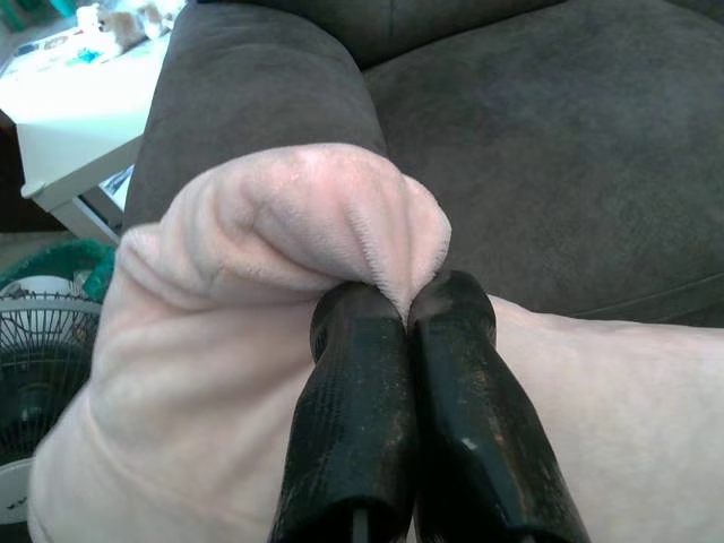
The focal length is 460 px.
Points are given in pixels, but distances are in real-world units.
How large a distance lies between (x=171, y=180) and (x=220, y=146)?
55mm

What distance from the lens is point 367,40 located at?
27.67 inches

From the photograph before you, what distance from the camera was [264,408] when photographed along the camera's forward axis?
122 mm

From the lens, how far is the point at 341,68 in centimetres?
62.3

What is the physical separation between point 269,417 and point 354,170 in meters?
0.071

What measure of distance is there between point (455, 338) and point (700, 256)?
50.1 cm

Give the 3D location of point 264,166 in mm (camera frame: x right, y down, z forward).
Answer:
(-20, -21, 95)

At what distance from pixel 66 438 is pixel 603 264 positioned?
455 mm

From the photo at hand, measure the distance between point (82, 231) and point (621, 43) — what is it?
1.037 meters

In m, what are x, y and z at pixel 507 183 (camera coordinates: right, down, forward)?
(0.157, -0.093, 0.495)

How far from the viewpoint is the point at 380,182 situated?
9.2 centimetres

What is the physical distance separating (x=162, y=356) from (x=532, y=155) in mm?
476

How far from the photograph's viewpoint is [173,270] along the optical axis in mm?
115

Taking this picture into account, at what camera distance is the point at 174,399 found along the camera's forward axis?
0.126 meters

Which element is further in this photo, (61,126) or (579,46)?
(61,126)

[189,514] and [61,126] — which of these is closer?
[189,514]

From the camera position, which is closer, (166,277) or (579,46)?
(166,277)

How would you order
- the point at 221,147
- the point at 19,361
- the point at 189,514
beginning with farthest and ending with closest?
the point at 19,361
the point at 221,147
the point at 189,514

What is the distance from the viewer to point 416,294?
0.284 feet

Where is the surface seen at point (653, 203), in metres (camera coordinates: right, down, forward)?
(0.293, -0.067, 0.458)

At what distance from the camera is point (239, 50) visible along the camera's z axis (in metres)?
0.569

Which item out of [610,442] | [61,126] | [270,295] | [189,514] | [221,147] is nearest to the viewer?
[270,295]

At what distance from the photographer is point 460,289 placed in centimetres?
8.6
